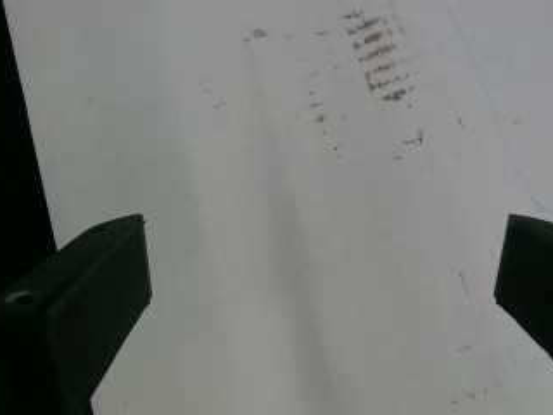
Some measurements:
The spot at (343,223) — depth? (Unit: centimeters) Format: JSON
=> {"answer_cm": 24.0}
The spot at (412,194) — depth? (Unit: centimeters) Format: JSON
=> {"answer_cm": 24.3}
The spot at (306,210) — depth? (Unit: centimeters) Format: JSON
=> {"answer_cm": 24.1}
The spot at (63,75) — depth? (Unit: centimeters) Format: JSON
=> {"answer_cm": 25.6}
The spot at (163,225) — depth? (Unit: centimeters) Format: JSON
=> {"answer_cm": 24.0}
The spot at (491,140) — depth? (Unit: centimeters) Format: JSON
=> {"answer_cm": 24.8}
